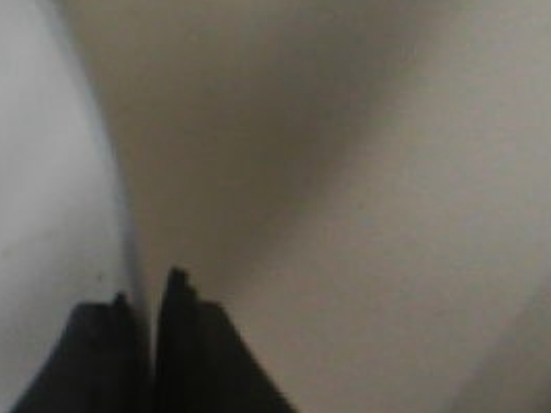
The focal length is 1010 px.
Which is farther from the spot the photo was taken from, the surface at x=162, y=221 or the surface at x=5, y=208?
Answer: The surface at x=162, y=221
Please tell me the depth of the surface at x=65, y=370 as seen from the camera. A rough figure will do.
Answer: Around 102mm
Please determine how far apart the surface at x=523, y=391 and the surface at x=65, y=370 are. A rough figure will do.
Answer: Around 107mm
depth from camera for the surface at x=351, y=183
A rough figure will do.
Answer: Around 191mm
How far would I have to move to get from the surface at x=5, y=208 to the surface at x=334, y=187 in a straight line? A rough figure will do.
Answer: Around 66mm
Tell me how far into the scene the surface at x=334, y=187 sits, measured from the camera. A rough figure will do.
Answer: Around 191mm
